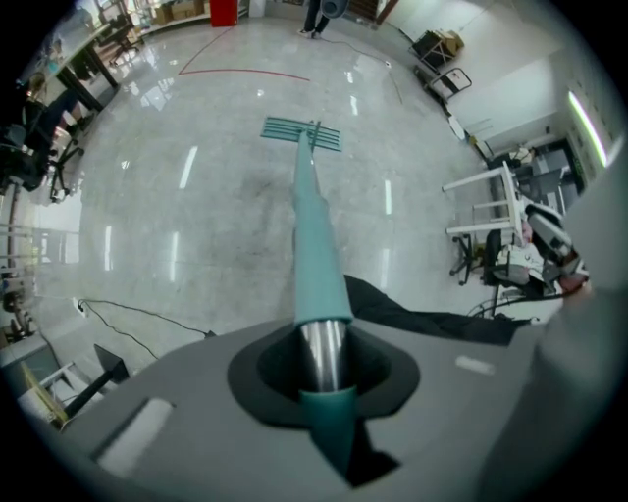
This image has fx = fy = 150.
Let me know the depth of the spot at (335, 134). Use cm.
Around 51.6 cm.
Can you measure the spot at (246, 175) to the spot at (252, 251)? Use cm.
Around 40.6 cm, point to point.
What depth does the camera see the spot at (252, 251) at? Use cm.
Looks like 71.6 cm.
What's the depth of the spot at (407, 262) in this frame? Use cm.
Approximately 103.7 cm.
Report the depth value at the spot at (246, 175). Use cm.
It's roughly 70.0 cm from the lens.
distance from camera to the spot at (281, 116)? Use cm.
About 74.2 cm from the camera.
